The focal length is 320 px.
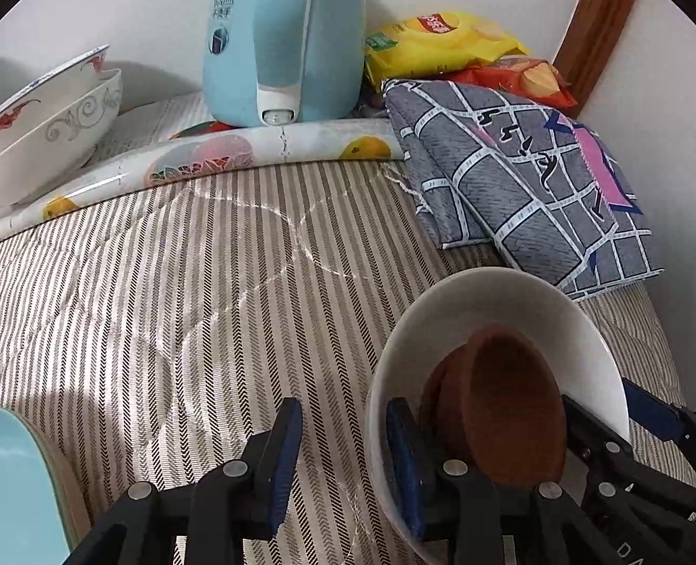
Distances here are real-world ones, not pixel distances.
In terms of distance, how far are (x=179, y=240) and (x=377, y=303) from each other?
0.13 meters

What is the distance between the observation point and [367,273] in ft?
0.60

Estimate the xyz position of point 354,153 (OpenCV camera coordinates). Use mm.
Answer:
(5, -97, 226)

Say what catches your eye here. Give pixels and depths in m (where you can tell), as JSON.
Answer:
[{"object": "kettle", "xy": [286, 41]}, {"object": "striped quilt", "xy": [165, 303], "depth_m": 0.157}, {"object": "brown bowl", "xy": [503, 408], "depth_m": 0.109}, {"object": "white bowl", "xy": [500, 307], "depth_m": 0.128}]

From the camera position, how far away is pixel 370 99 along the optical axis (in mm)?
278

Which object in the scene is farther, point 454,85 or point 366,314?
point 454,85

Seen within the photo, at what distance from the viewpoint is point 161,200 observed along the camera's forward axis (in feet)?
0.65

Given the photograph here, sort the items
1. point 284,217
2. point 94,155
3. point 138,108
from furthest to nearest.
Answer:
point 138,108 → point 94,155 → point 284,217

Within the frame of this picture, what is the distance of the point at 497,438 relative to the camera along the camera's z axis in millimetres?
102

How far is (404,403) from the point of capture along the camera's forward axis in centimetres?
9.6

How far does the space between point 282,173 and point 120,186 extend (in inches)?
4.81

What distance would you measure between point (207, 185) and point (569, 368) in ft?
0.81

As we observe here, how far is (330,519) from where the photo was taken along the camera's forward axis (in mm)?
111

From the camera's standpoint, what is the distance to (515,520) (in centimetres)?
5.5

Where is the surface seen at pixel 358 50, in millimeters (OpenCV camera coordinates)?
(10, -203, 226)

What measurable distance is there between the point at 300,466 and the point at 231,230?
14.1cm

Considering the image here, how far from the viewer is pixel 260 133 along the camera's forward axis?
0.669ft

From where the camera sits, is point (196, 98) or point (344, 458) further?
point (196, 98)
